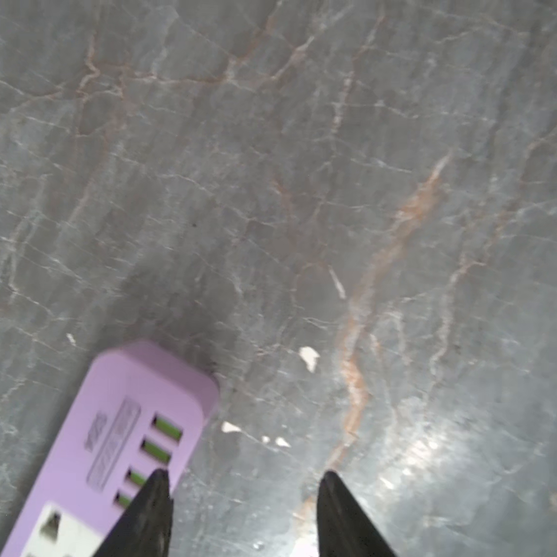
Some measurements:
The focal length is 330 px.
If the port seen at (164, 426) were picked up and set down at the white plug seen at (63, 543), it would have traveled across the image to the left.
Horizontal side of the purple power strip seen at (145, 403) where the fingertips appear: right
Toward the purple power strip seen at (145, 403), the white plug seen at (63, 543) must move in the image in this vertical direction: up.
